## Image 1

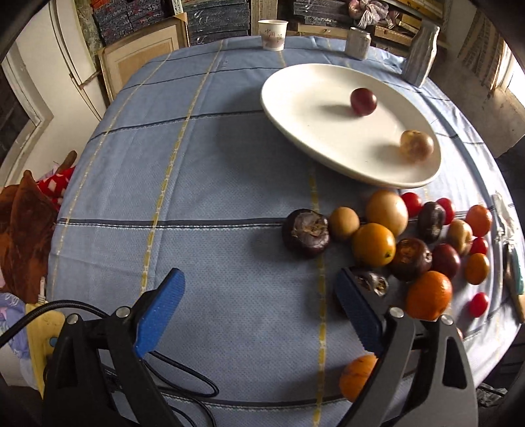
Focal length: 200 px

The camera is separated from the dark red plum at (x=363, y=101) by 0.207m.
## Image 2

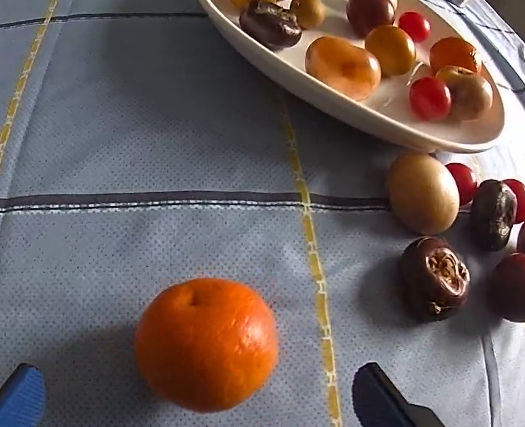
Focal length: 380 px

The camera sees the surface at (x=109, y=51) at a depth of 0.214m.
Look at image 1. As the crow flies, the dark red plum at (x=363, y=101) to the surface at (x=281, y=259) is 0.225m.
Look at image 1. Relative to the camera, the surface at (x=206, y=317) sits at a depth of 0.145m.
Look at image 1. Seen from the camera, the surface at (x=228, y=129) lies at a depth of 0.235m.
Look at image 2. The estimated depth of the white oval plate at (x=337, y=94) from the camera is 0.179m.
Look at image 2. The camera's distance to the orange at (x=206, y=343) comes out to 0.101m.
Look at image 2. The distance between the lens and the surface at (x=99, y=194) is 0.163m.
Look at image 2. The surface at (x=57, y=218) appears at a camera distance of 0.151m.
